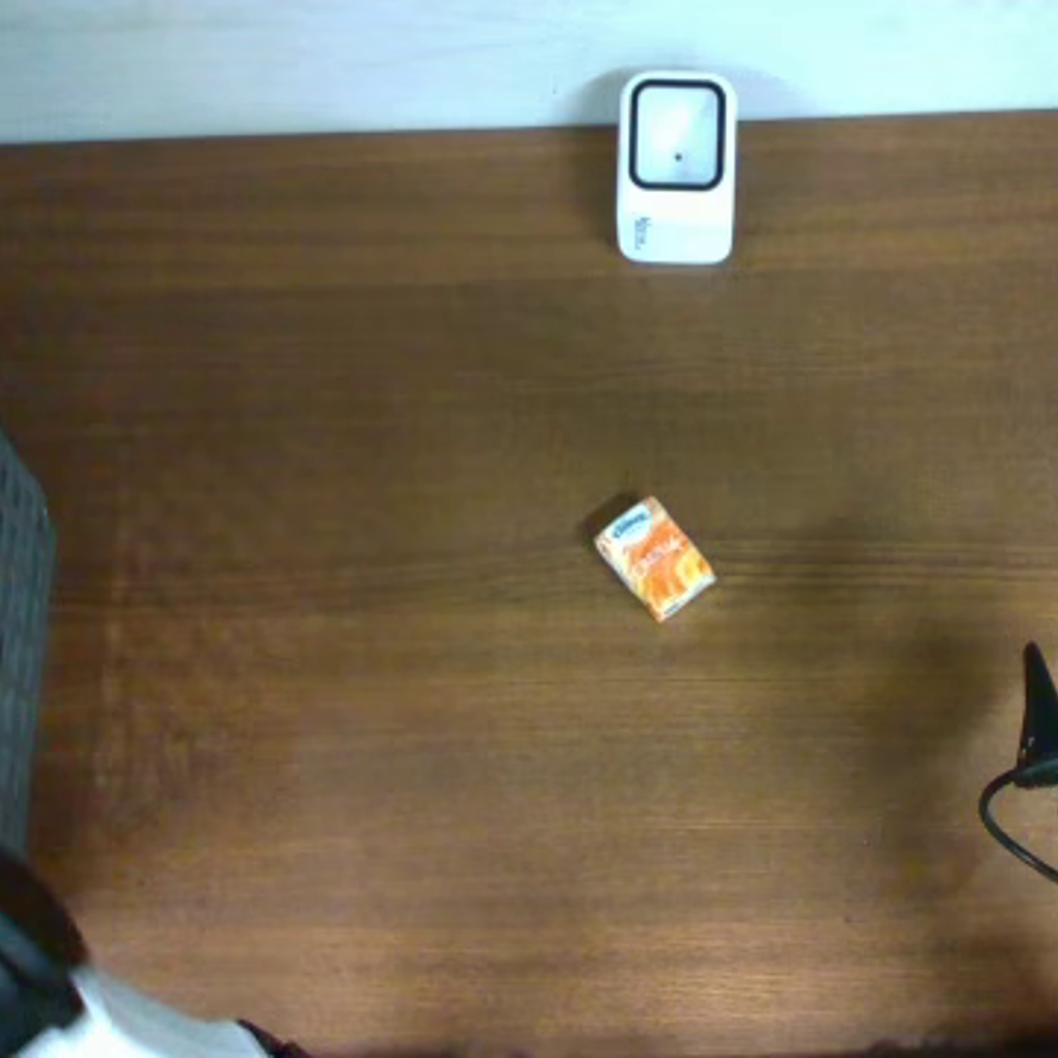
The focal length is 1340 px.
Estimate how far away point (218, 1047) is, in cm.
65.0
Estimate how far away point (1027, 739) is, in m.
0.758
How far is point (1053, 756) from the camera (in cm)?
70.2
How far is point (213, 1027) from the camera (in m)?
0.664
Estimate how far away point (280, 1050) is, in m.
0.706
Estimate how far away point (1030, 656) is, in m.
0.761
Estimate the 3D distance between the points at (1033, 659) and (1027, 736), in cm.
4.4
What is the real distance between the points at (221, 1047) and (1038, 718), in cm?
44.7
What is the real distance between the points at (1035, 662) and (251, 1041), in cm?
46.3
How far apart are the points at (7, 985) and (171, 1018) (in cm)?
17.0
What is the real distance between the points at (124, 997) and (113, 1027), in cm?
4.4
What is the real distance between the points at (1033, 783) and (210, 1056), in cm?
43.9
